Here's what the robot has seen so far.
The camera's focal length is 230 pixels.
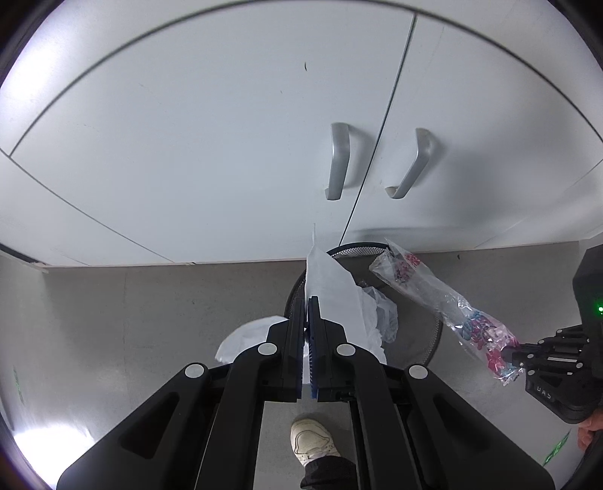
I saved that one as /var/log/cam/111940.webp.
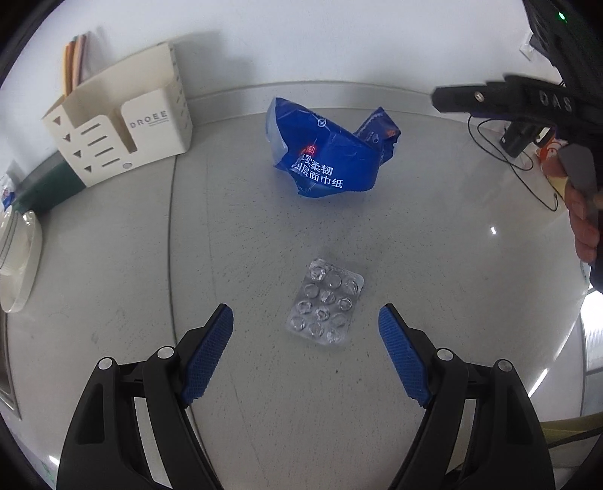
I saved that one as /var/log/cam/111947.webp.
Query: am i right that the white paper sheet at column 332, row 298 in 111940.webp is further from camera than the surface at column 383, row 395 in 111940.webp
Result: yes
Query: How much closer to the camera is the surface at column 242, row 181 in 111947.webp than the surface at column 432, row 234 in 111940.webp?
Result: 15 cm
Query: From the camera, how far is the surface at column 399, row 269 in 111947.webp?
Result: 24 cm
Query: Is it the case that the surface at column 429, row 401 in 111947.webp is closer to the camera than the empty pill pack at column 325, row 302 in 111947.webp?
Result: yes
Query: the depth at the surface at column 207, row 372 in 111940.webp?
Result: 7 cm
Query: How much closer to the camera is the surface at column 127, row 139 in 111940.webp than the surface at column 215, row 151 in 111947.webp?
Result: 15 cm
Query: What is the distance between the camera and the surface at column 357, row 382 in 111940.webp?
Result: 6 cm
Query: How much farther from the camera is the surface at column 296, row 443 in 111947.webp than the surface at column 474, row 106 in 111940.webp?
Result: 4 cm
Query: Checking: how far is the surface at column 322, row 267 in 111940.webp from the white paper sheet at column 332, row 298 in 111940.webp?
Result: 2 cm
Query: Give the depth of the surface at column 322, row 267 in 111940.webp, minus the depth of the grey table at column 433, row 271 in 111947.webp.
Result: -7 cm
